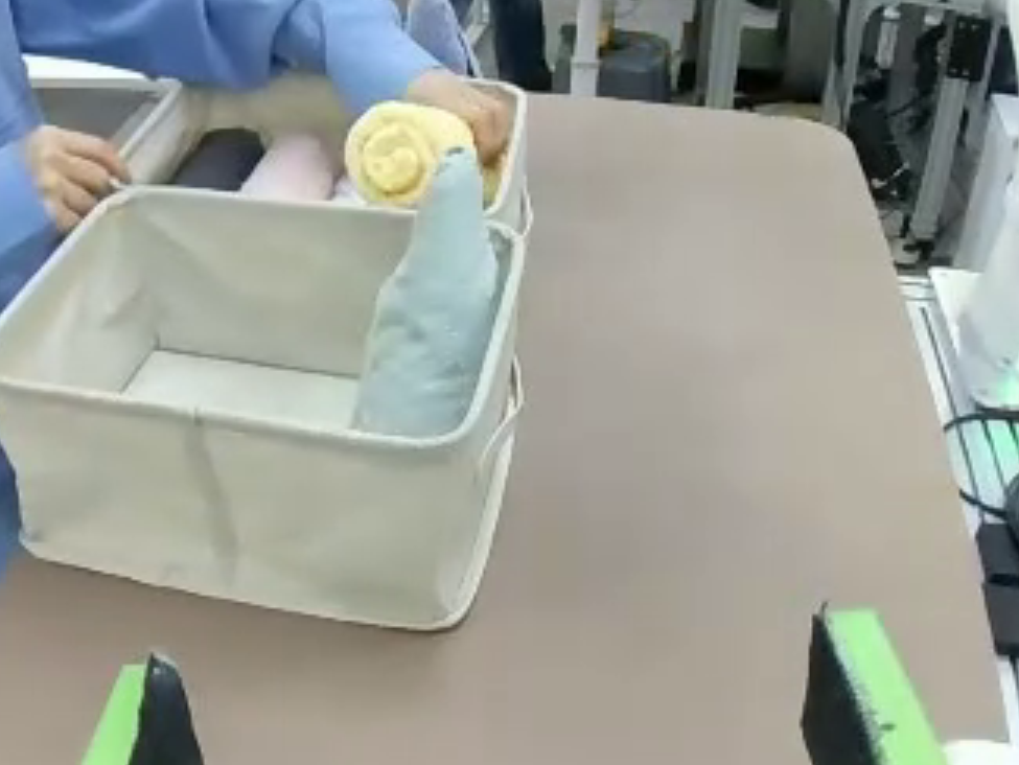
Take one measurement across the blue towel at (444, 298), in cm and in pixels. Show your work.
True span: about 6.5 cm
Endpoints: (388, 285), (498, 312)
Span in pixels = sqrt((498 - 388)^2 + (312 - 285)^2) = 113 px
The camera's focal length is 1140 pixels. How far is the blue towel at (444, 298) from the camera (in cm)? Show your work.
Distance from the camera = focal length * true span / span in pixels = 1140 * 6.5 / 113 = 65.6 cm
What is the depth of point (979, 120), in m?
2.35
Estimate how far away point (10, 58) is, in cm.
77.1
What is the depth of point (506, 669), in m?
0.60
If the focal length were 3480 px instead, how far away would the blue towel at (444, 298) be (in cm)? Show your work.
Distance from the camera = focal length * true span / span in pixels = 3480 * 6.5 / 113 = 200.2 cm
